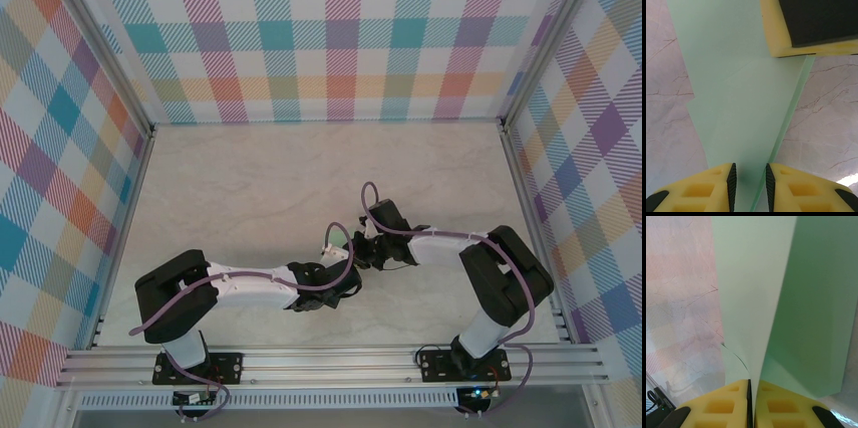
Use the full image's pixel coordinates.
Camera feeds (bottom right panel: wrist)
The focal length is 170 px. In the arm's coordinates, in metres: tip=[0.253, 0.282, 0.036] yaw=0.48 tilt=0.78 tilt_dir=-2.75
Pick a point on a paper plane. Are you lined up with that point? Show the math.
Paper plane: pixel (750, 282)
Where the gripper would land if it went straight down: (778, 367)
Error right in the picture ≈ -0.024 m
Error up in the picture ≈ 0.050 m
Picture right, in the arm's axes = (cos(yaw), sin(yaw)) = (cos(0.48), sin(0.48)) = (0.887, 0.462)
Picture up, in the arm's axes = (-sin(yaw), cos(yaw)) = (-0.462, 0.887)
Move = error right × picture right + error up × picture up = -0.024 × (0.887, 0.462) + 0.050 × (-0.462, 0.887) = (-0.044, 0.033) m
New position = tip + move = (0.253, 0.282) + (-0.044, 0.033) = (0.209, 0.315) m
Distance to move = √((-0.044)² + 0.033²) = 0.055 m
Lined up (within 0.02 m)? 0.055 ≥ 0.02, so no
